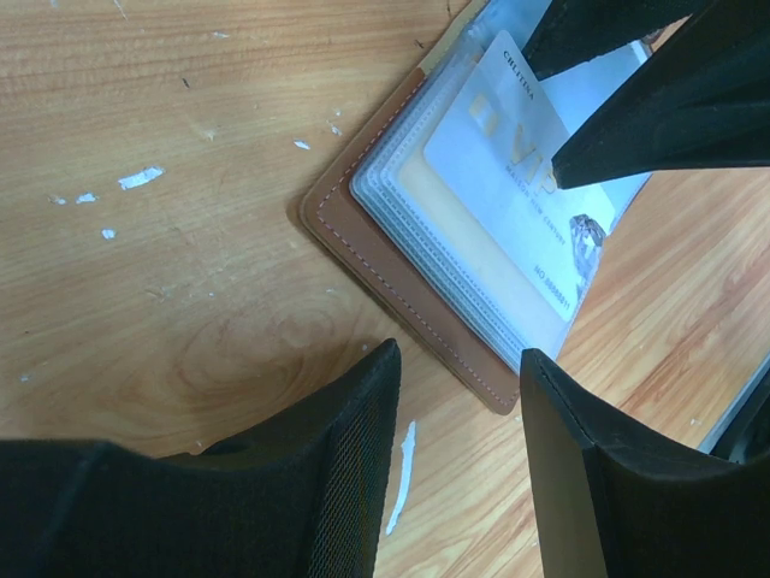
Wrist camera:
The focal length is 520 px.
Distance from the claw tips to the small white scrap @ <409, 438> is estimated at 3.1 cm.
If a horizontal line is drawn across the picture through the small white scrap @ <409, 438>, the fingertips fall above it.
